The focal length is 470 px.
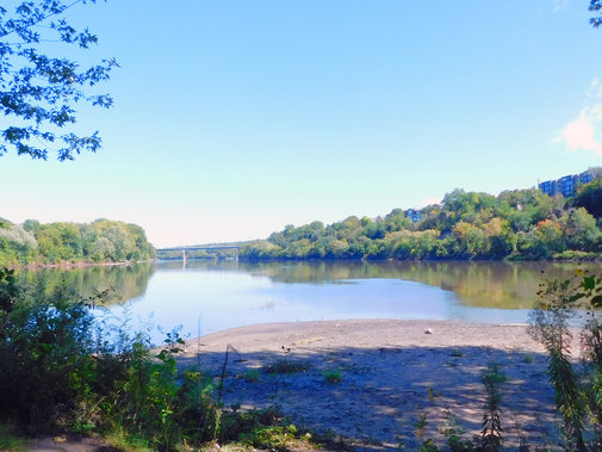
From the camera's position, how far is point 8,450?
4431mm

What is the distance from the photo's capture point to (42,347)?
17.7ft

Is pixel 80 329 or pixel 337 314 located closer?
pixel 80 329

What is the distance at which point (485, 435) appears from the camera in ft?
13.0

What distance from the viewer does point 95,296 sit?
731cm

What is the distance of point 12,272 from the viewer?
7403mm

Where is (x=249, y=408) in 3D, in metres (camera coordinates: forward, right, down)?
(8.17, -0.91, 3.24)

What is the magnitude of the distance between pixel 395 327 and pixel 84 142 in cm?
1618

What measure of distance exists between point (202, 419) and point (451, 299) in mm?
31366

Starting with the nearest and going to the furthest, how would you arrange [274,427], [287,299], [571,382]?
[571,382] → [274,427] → [287,299]

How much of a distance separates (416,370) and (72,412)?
8333 mm

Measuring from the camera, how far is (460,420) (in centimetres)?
739

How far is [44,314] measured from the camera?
6.12 meters

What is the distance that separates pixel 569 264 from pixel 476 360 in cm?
6478

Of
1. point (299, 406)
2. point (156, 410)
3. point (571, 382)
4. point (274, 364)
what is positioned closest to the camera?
point (571, 382)

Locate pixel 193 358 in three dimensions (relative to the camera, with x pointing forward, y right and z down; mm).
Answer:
(13672, -3152, 3921)

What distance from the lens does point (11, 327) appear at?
5.57 meters

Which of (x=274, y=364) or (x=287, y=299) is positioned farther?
(x=287, y=299)

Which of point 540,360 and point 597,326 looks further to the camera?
point 540,360

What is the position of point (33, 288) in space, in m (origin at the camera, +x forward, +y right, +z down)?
(7.10, -4.03, 0.95)

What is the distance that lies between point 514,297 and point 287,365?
27.5 meters

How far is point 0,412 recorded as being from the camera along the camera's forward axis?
16.6ft

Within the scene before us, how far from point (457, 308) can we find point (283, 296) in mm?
17321
